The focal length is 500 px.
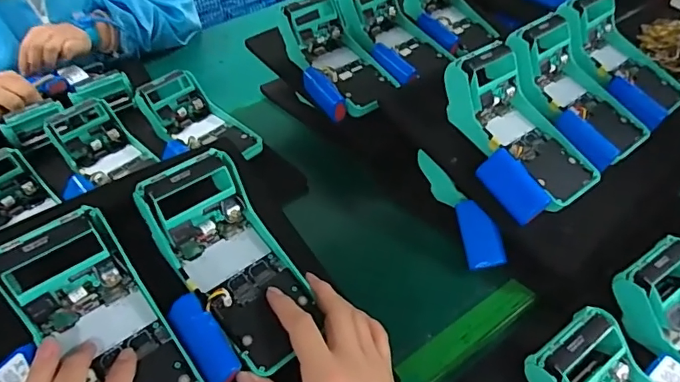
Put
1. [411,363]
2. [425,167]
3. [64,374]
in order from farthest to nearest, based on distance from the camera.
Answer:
[425,167] → [411,363] → [64,374]

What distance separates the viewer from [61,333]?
35.9cm

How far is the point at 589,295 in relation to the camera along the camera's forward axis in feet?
1.453

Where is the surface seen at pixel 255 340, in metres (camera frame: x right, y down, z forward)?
(-0.063, 0.112, 0.374)

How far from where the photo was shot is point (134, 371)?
341mm

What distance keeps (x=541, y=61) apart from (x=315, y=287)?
0.346 m

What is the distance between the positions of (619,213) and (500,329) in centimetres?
18.4

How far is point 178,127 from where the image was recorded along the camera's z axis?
67.4 cm

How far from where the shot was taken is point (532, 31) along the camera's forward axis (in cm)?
52.0

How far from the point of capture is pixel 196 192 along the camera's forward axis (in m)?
0.403

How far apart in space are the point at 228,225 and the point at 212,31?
2.315ft

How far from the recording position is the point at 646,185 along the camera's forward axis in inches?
20.84

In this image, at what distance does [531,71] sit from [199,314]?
41.0 centimetres

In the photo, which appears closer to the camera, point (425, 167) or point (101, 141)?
point (425, 167)

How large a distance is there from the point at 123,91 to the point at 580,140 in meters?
0.612

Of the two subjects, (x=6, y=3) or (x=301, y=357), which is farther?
(x=6, y=3)

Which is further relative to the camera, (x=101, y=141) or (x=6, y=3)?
(x=6, y=3)

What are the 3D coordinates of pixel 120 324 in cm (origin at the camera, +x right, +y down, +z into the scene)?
(-16.1, 9.8, 36.9)

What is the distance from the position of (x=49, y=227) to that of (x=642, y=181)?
1.827 ft

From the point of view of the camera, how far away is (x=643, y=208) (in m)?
0.514

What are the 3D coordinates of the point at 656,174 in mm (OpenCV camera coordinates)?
(351, -18, 543)

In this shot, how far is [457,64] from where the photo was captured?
0.480m

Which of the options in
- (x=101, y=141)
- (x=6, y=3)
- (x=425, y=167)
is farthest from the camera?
(x=6, y=3)
